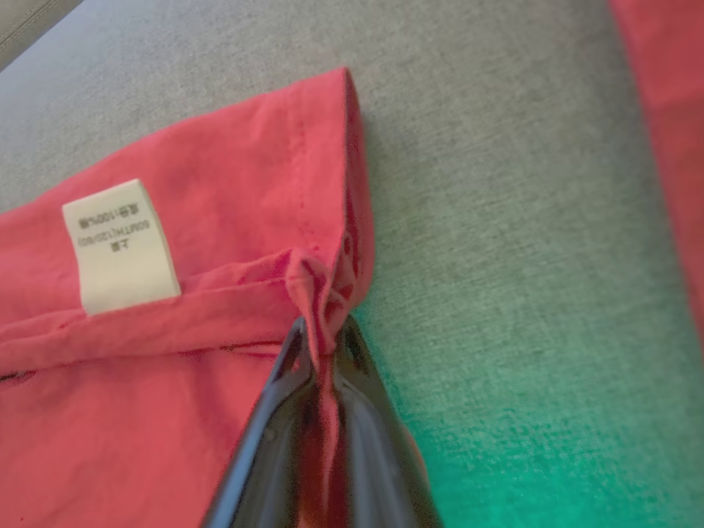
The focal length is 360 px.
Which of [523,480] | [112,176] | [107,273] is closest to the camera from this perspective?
[523,480]

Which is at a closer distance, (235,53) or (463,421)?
(463,421)

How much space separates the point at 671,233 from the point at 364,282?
0.233ft

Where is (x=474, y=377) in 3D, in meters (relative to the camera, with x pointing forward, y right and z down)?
(0.091, 0.030, 0.028)

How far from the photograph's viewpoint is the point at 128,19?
0.602ft

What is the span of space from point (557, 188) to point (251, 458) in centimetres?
9.4

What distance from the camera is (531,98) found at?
104 millimetres

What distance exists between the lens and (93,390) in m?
0.112

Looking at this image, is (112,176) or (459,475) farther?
(112,176)

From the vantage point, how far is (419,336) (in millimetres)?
97

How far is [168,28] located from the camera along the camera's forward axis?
0.543 feet

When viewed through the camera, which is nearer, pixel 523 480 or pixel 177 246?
pixel 523 480

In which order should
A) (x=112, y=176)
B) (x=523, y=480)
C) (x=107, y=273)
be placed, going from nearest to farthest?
(x=523, y=480) < (x=107, y=273) < (x=112, y=176)

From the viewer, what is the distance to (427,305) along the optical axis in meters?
0.098

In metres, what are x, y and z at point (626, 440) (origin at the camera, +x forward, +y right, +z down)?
(0.080, 0.060, 0.039)

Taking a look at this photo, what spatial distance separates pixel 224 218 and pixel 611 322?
0.347 feet

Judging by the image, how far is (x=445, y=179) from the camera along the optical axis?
0.105 meters

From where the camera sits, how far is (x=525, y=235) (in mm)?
96

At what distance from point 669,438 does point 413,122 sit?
10.0 centimetres

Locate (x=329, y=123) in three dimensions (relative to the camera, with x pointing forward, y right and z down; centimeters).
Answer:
(10.3, -0.6, -3.9)

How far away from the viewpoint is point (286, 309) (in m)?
0.096

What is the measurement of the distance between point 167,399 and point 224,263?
0.046m

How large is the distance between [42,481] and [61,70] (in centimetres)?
21.3
